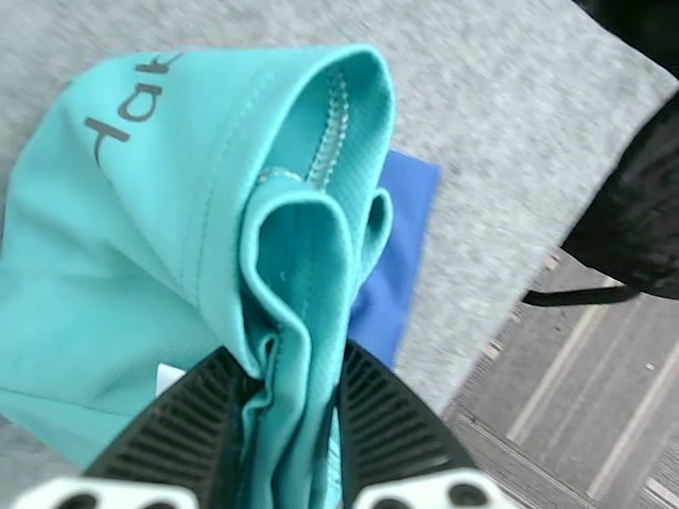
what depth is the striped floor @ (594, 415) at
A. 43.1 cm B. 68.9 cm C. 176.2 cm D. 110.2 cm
D
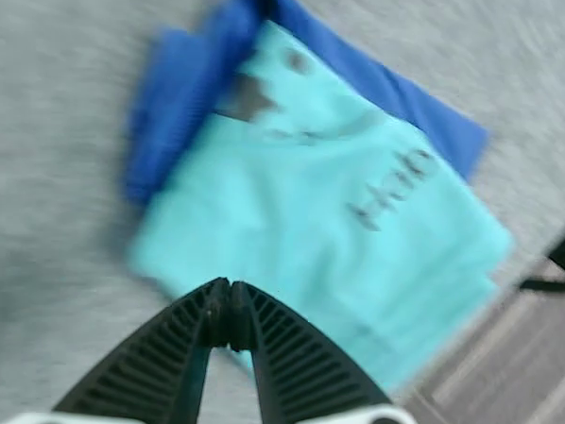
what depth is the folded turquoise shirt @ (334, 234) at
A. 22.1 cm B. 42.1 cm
A
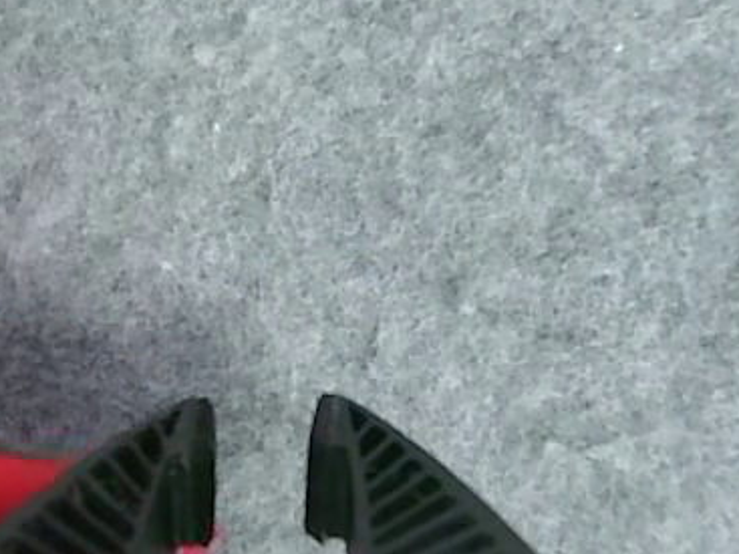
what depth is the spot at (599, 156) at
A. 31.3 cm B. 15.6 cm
B
